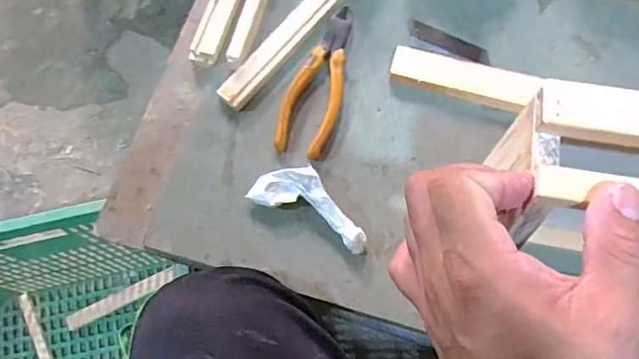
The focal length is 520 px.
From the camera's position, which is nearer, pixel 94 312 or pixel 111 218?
pixel 111 218

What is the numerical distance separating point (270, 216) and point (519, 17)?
307 mm

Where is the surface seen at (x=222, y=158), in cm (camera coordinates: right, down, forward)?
(-8.6, -1.8, 45.8)

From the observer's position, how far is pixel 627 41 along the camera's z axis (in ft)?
1.608

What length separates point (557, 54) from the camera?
0.491 m

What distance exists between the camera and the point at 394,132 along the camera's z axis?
0.464m

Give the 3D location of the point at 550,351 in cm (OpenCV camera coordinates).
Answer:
(8.7, 6.5, 19.6)

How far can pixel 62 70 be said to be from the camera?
106.1cm

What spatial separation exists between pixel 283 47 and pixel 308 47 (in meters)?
0.025

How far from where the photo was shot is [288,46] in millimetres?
479

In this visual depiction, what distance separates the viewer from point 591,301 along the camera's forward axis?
7.92 inches

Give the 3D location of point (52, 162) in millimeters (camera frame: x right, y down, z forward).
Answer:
(-506, -33, 983)

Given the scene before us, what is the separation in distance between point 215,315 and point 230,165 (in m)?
0.148

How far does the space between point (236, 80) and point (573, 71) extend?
12.33 inches

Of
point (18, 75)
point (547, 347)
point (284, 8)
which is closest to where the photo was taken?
point (547, 347)

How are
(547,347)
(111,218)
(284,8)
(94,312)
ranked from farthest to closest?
(94,312) > (284,8) > (111,218) > (547,347)

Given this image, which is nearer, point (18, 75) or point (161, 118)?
point (161, 118)

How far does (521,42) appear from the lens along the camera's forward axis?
496 millimetres

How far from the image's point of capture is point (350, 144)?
0.458m

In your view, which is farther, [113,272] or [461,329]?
[113,272]

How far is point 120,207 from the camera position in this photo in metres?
0.446

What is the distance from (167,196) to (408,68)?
24.4 centimetres

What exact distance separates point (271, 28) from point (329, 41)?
0.055 metres
